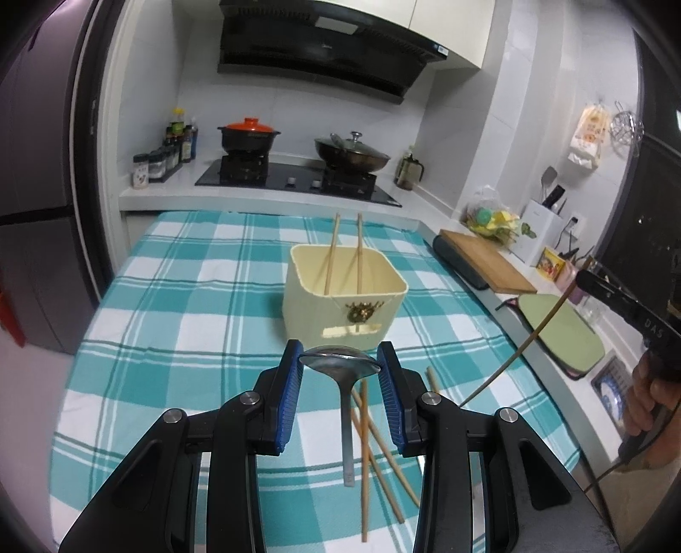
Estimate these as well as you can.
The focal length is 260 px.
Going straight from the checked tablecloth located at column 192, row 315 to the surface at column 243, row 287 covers 119 mm.
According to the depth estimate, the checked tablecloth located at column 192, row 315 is 388 mm from the camera.
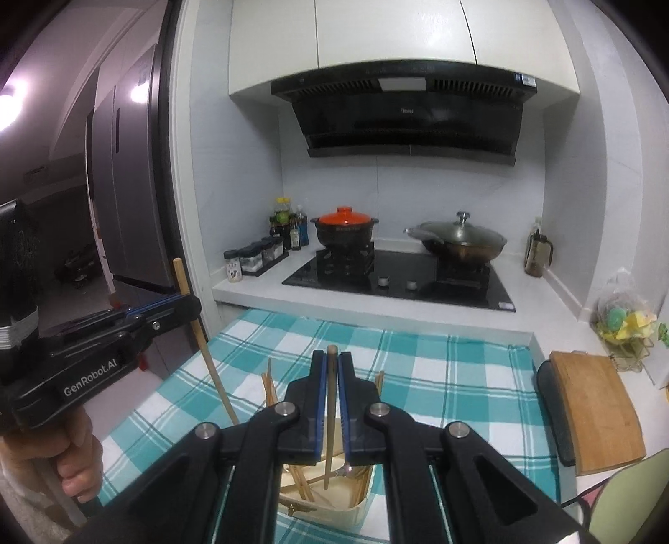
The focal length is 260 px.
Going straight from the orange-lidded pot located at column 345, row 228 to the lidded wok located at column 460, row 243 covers 378 mm.
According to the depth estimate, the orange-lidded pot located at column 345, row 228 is 847 mm from the camera.
